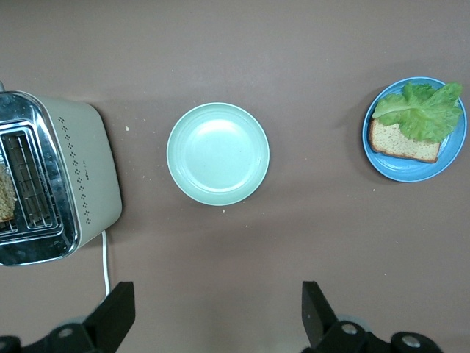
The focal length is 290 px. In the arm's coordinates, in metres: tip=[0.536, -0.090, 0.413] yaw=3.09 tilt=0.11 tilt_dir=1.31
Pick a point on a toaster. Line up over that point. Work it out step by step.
Toaster: pixel (56, 156)
Going straight down, the gripper lands at: (237, 169)
Gap right in the image: about -0.247 m
Gap up in the image: about 0.052 m
Image right, in the arm's axes = (cos(yaw), sin(yaw)) = (cos(3.09), sin(3.09)) = (-0.999, 0.052)
Image up, in the arm's axes = (-sin(yaw), cos(yaw)) = (-0.052, -0.999)
Move = gap right * image right + gap up * image up = -0.247 * (-0.999, 0.052) + 0.052 * (-0.052, -0.999) = (0.244, -0.065) m
Goal = tip + move = (0.536, -0.090) + (0.244, -0.065) = (0.780, -0.155) m
Length of the move = sqrt(0.244^2 + (-0.065)^2) = 0.253 m
Lined up before moving (within 0.02 m)? 0.253 >= 0.02, so no
